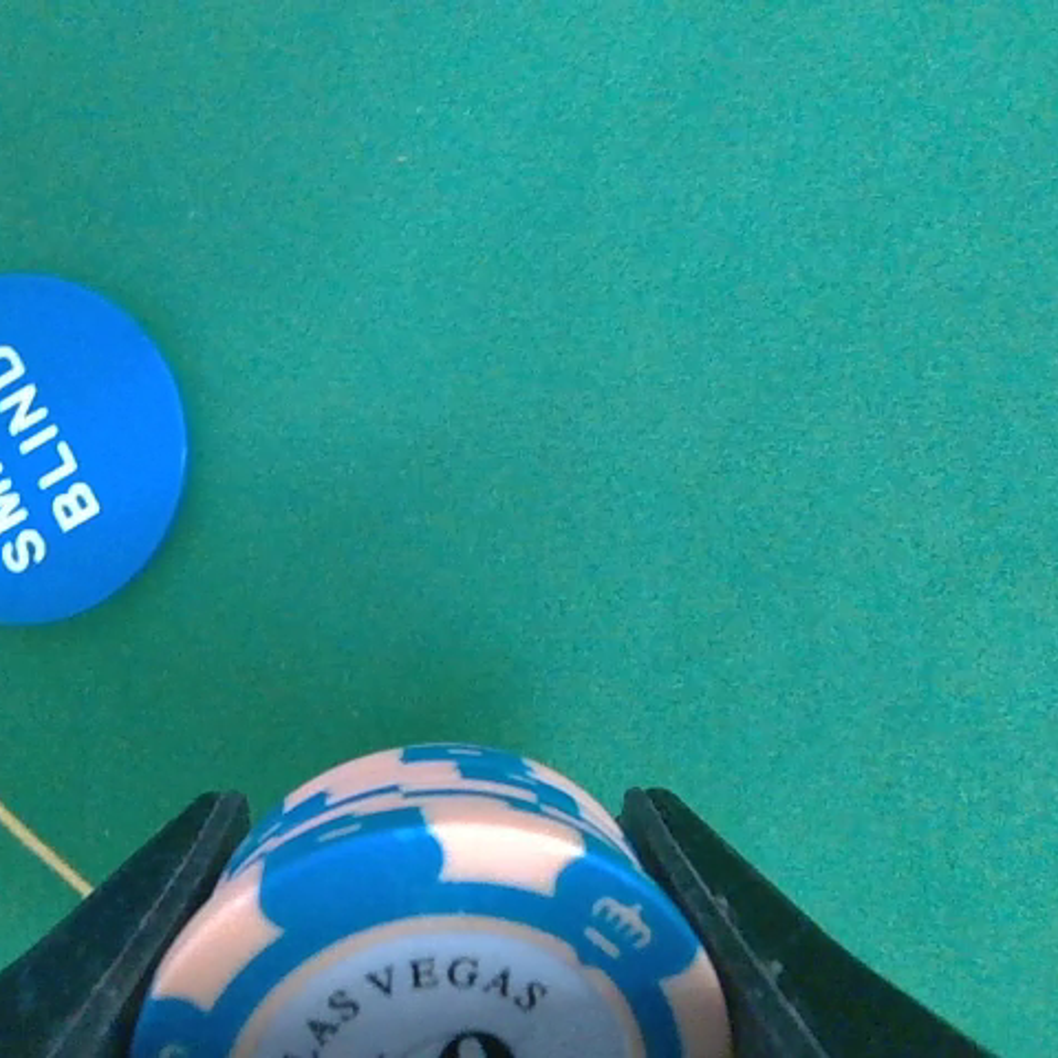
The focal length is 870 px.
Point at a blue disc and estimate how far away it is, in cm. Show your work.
Position in the image: (20, 450)
Edge pixels: (20, 276), (20, 622)
Span in the image = 622 - 276 = 346 px
Physical span: about 4.8 cm
Distance from the camera = focal length * physical span / span in the image = 870 * 4.8 / 346 = 12.1 cm
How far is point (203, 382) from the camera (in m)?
0.122
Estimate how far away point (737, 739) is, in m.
0.118
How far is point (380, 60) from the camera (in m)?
0.120
